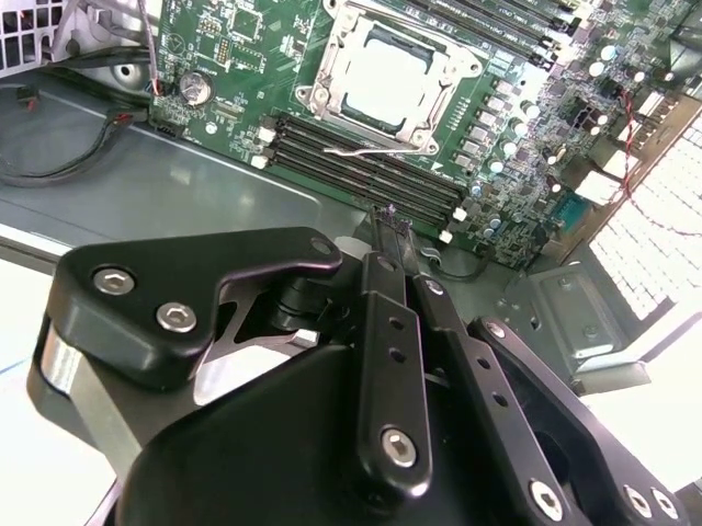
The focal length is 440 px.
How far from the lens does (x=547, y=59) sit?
25.6 cm

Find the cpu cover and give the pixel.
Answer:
(330,80)

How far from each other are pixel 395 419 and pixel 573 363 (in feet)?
0.63

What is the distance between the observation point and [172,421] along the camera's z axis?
0.07 metres

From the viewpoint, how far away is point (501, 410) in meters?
0.08

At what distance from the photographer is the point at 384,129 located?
0.938 ft

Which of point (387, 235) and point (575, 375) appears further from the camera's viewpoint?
point (575, 375)

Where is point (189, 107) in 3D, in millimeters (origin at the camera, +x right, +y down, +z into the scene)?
(-109, -103, 293)

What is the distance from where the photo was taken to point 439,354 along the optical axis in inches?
4.02

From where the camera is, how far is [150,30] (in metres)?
0.28

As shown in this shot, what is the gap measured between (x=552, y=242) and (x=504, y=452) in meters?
0.26

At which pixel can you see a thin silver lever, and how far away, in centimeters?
[393, 150], 29.5 centimeters

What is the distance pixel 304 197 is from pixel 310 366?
24.2 centimetres

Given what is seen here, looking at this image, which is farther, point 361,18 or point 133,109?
point 133,109

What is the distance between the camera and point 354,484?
6.2cm

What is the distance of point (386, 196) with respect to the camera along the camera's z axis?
1.037ft

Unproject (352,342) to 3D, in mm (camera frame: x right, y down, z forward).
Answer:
(1, 18, 93)

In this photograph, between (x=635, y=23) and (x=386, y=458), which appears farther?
(x=635, y=23)

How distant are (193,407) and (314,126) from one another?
246mm
